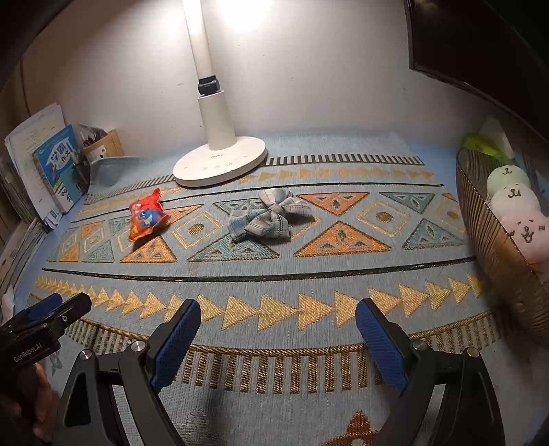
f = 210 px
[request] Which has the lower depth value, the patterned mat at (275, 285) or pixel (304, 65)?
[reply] patterned mat at (275, 285)
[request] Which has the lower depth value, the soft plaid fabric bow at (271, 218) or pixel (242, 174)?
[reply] soft plaid fabric bow at (271, 218)
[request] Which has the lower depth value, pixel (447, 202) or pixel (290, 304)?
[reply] pixel (290, 304)
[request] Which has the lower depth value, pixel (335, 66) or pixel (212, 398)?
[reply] pixel (212, 398)
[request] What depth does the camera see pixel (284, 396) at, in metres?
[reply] 0.101
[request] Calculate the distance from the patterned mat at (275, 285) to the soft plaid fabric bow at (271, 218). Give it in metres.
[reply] 0.060
